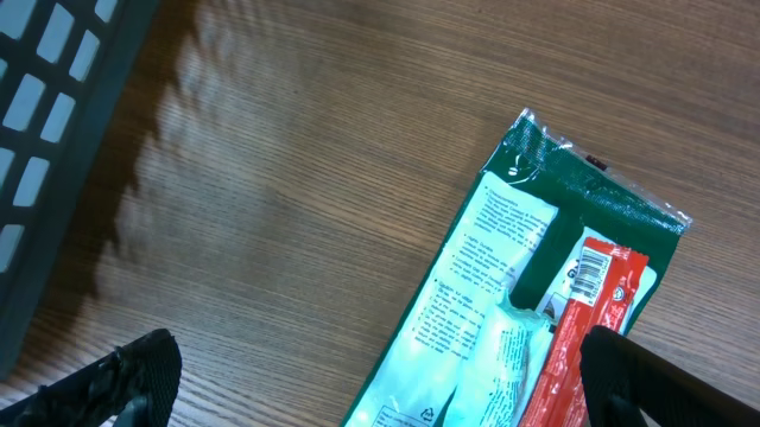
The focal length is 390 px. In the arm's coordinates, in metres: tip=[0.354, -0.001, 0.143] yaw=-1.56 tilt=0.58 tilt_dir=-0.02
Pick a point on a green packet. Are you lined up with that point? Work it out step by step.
Green packet: pixel (548, 199)
Spot straight below the gripper: (376, 297)
Offset right in the image ≈ 0.109 m
Offset up in the image ≈ 0.064 m
Image right, in the arm's axes = (cos(yaw), sin(yaw)) = (cos(-1.56), sin(-1.56)) = (0.011, -1.000)
Image up, in the arm's axes = (-sin(yaw), cos(yaw)) = (1.000, 0.011)
Move = offset right × image right + offset up × image up = 0.109 × (0.011, -1.000) + 0.064 × (1.000, 0.011) = (0.065, -0.108) m
Target = tip + move = (0.354, -0.001) + (0.065, -0.108) = (0.419, -0.109) m
Distance to move = √(0.065² + (-0.108)²) = 0.126 m
Lined up (within 0.02 m)? 0.126 ≥ 0.02, so no
